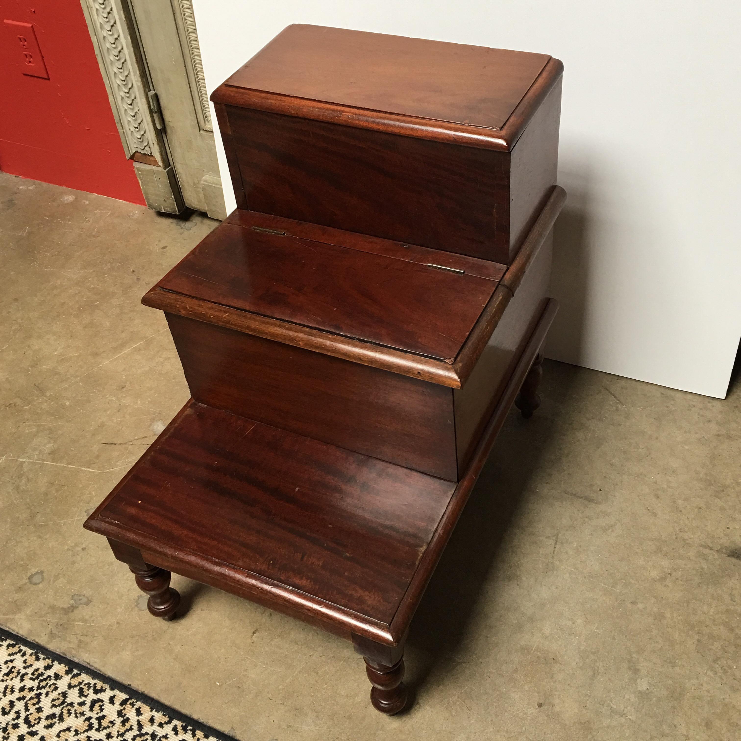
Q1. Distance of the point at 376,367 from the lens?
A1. 5.6ft

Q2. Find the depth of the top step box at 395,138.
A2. 5.7ft

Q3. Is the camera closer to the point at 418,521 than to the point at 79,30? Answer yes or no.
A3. yes

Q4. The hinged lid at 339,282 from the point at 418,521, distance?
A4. 1.1ft

